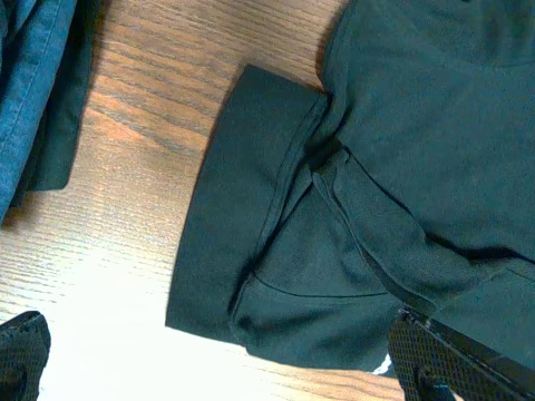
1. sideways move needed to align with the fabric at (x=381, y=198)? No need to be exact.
5 in right
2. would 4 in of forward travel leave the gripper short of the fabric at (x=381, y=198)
Yes
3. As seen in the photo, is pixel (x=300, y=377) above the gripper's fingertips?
No
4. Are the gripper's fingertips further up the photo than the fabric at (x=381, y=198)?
No
